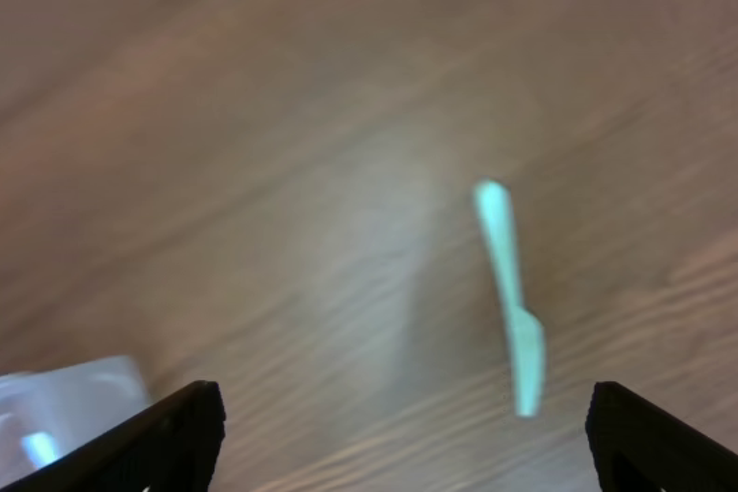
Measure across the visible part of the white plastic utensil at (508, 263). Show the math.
True size ≈ 17.1 cm
Endpoints: (492, 182), (537, 410)
Apparent size = sqrt((537 - 492)^2 + (410 - 182)^2) = 232 px
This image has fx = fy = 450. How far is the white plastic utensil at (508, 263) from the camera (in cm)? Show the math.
Distance = focal length * true size / apparent size = 450 * 17.1 / 232 = 33.2 cm
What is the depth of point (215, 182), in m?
0.349
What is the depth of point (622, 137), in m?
0.318
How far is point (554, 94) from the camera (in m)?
0.322
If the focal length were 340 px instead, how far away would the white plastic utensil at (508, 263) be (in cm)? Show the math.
Distance = focal length * true size / apparent size = 340 * 17.1 / 232 = 25.1 cm
